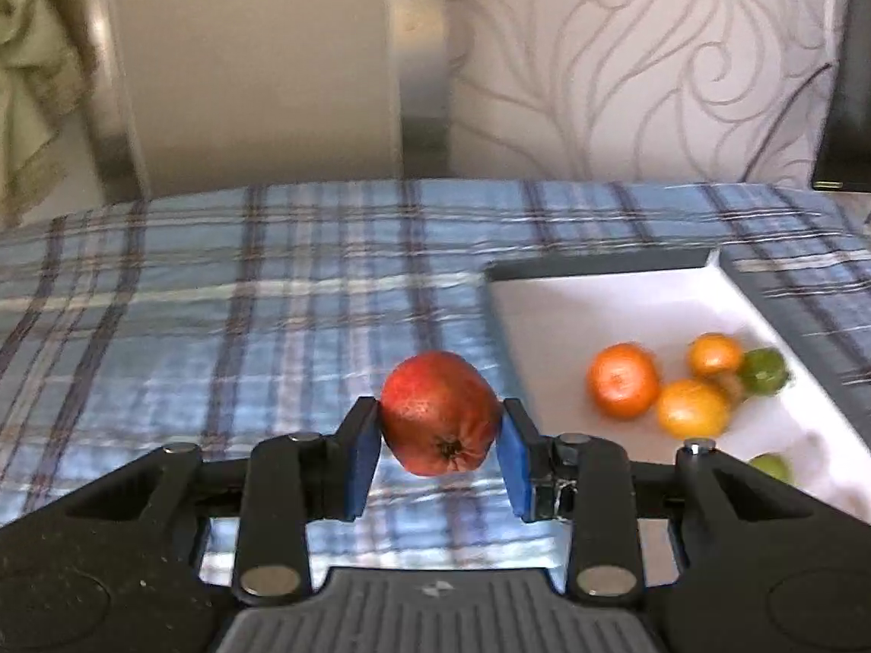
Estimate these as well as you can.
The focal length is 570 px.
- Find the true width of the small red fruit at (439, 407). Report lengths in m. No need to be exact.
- 0.03 m.
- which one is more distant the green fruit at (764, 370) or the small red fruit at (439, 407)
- The green fruit.
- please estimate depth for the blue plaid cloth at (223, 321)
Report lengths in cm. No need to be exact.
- 37 cm.
